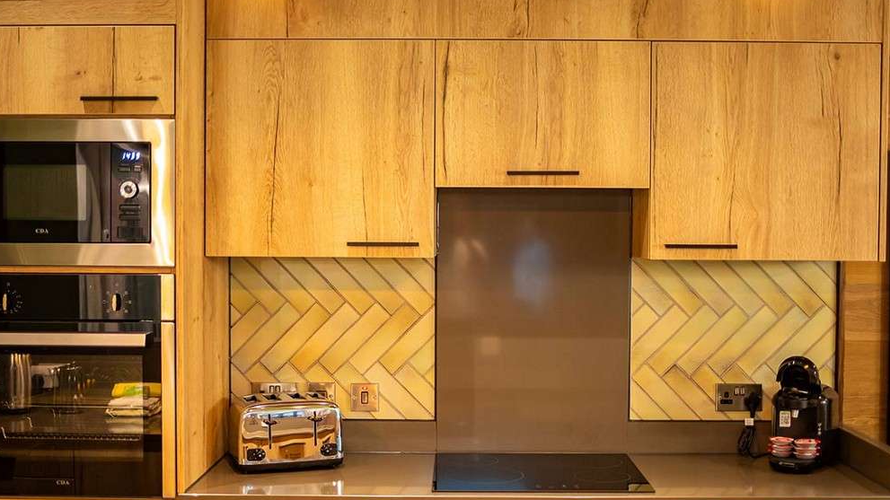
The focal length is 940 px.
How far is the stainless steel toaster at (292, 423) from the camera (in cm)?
288.7
